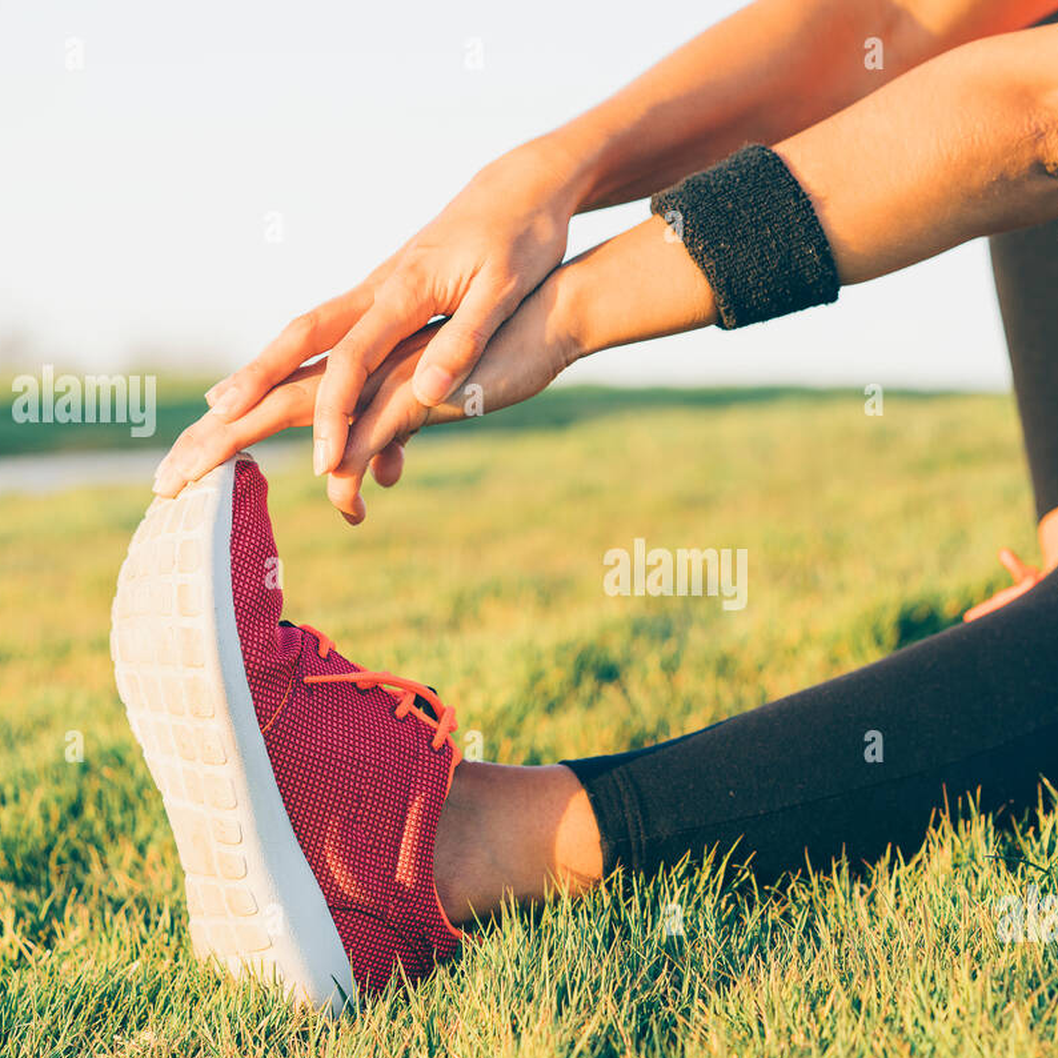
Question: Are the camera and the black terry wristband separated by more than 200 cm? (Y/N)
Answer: N

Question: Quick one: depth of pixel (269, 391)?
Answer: around 77.0 cm

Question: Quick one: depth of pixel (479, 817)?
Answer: around 82.0 cm

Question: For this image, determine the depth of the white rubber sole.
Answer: around 75.2 cm

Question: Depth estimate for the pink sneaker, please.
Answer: around 77.4 cm

